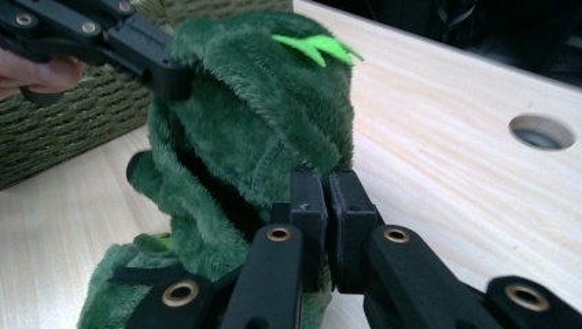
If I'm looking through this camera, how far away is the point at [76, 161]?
Around 32.1 centimetres.
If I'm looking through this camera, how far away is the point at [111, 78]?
Around 30.1 centimetres.
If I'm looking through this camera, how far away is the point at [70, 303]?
Around 21.4 centimetres.
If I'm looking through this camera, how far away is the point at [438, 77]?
Around 34.5 centimetres.
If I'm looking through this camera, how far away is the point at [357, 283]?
Around 7.8 centimetres.
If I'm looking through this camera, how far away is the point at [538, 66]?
Around 114.1 centimetres.
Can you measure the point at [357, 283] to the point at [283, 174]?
Around 4.2 centimetres.
